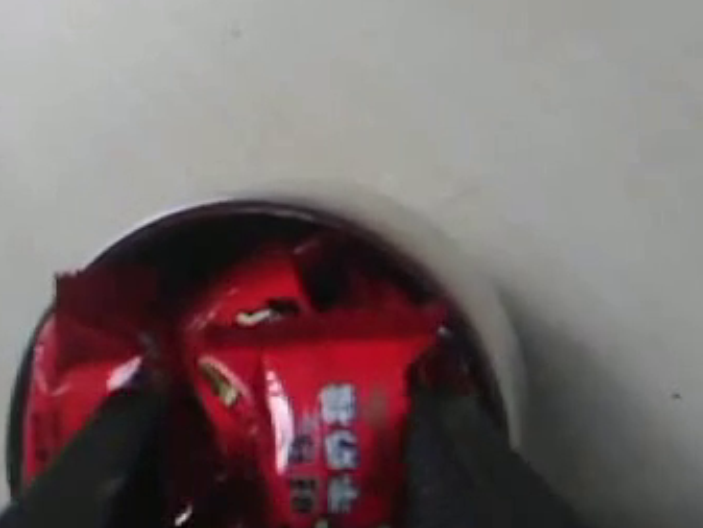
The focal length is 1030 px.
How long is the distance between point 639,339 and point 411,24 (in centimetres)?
7.6

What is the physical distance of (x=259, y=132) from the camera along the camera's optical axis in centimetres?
21.1

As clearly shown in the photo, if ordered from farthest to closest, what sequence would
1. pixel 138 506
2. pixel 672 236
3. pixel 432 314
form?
pixel 672 236 > pixel 432 314 > pixel 138 506

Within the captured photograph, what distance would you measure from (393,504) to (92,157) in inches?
4.92

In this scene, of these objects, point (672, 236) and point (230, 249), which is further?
point (672, 236)

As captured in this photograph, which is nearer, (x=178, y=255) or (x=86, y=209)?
(x=178, y=255)

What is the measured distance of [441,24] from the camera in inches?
8.10

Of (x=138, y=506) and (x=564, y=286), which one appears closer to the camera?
(x=138, y=506)

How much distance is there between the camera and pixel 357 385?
0.387 feet

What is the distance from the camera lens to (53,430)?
129mm

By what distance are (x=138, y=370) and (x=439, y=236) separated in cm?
8.8

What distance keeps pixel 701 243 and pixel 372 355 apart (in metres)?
0.10

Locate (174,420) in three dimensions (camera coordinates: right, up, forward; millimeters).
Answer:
(-21, -18, 120)

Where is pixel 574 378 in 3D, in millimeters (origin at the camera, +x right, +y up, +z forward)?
(43, -22, 204)

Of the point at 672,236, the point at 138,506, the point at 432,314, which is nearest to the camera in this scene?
the point at 138,506

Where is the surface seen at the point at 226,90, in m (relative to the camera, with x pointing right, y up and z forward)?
(-0.026, 0.036, 0.212)

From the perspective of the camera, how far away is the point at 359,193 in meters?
0.21

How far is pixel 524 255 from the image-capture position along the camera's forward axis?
205 mm

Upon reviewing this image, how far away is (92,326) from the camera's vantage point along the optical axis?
13.1 cm

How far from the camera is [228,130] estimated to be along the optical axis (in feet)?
0.69

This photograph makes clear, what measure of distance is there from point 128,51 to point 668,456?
0.14 m

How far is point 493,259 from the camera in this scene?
20.6 cm

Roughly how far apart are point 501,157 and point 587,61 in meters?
0.03
